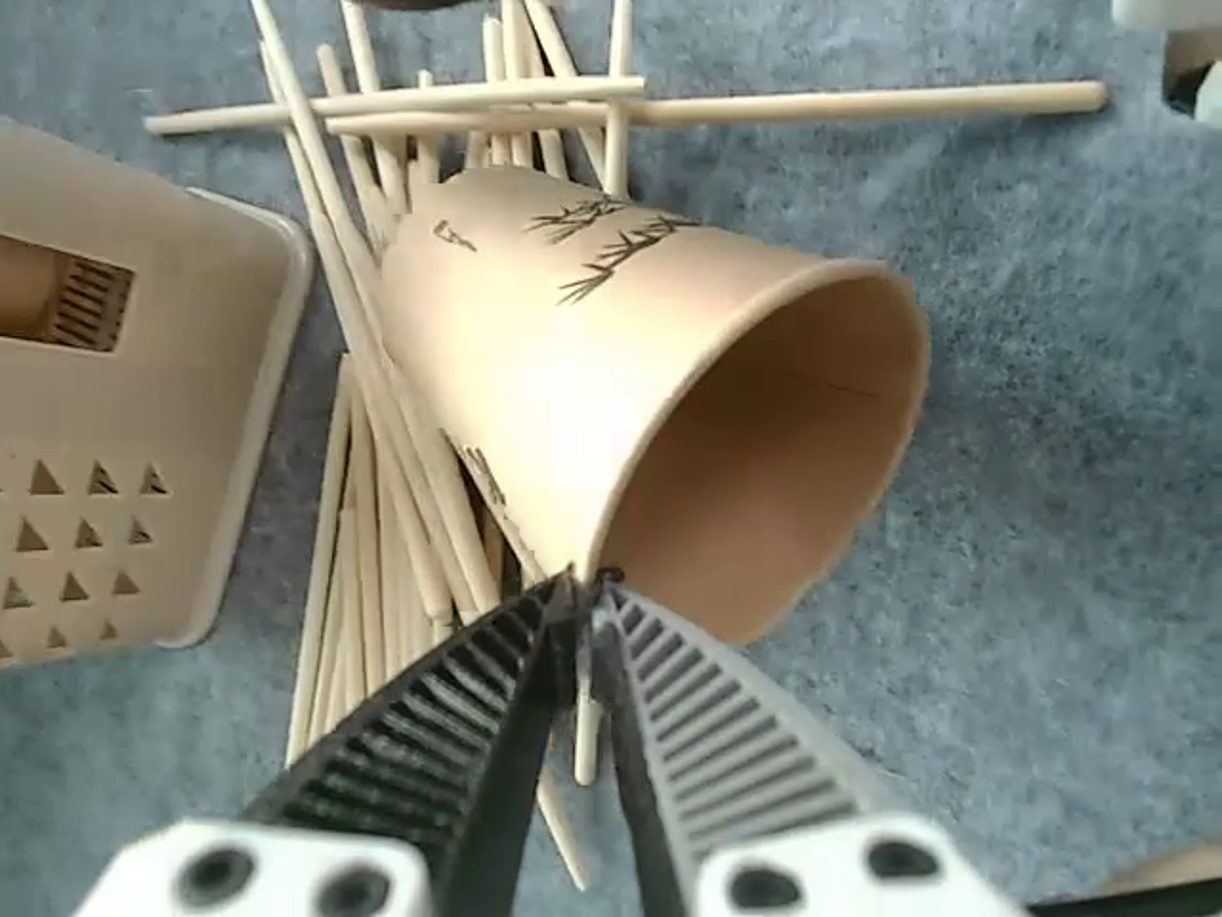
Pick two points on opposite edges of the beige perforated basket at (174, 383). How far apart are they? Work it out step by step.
Real span ≈ 13.7 cm
Edge pixels: (156, 176), (156, 644)
Span in pixels = 644 - 176 = 468 px
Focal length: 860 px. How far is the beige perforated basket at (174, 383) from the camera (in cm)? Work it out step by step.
Depth = focal length · real span / span in pixels = 860 · 13.7 / 468 = 25.2 cm
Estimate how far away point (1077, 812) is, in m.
0.180
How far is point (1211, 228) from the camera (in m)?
0.171
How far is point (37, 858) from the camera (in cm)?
31.4
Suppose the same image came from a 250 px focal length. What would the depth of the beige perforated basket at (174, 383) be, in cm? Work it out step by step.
Depth = focal length · real span / span in pixels = 250 · 13.7 / 468 = 7.3 cm
